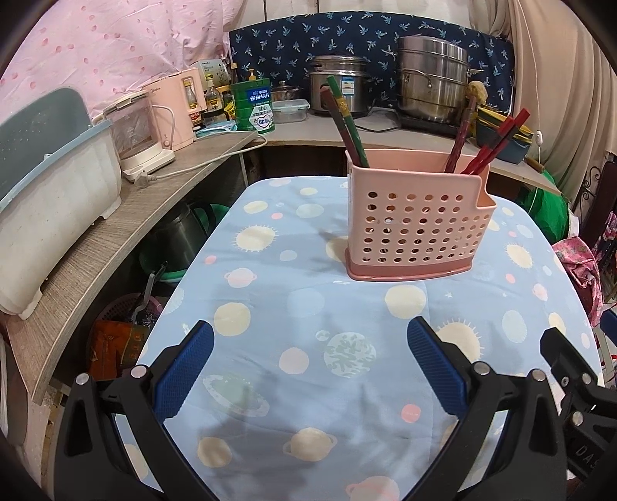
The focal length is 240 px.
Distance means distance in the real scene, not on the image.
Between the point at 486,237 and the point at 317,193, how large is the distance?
1.087 feet

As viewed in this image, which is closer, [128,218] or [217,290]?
[217,290]

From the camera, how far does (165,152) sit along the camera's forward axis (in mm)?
505

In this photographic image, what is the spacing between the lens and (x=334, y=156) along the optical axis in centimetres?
74.7

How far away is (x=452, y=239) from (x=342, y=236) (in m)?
0.16

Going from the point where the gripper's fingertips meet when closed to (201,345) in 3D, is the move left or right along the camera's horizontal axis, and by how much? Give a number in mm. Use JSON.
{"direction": "left", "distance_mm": 49}

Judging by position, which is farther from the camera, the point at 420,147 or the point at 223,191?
the point at 223,191

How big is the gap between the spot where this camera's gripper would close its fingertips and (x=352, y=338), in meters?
0.13

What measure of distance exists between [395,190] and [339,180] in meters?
0.30

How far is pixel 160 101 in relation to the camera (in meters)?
0.47

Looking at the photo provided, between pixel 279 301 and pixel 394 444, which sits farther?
pixel 279 301

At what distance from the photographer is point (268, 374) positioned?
20.9 centimetres

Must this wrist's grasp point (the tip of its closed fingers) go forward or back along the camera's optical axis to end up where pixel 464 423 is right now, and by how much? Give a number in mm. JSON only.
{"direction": "back", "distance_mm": 90}

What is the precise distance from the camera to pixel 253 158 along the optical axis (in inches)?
30.81

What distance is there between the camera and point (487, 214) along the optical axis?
0.726ft

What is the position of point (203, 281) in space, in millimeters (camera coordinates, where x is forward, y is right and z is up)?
(306, -146, -43)

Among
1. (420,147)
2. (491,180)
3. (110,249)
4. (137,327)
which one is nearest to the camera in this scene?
(110,249)

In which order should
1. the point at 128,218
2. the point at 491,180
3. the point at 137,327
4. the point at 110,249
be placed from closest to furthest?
the point at 110,249
the point at 128,218
the point at 137,327
the point at 491,180

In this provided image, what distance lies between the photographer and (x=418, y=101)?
0.64m

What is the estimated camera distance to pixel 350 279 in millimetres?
292

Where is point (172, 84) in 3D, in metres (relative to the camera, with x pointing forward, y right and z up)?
(0.472, -0.392, 0.475)

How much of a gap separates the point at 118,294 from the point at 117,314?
0.08 meters

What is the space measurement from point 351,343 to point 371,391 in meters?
0.06

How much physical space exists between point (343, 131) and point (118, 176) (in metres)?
0.43

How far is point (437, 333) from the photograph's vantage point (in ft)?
0.73

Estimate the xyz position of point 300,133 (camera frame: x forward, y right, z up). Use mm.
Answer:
(664, -24, 359)

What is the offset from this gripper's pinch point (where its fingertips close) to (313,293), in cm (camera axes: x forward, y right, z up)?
(15.0, 0.6, -1.7)
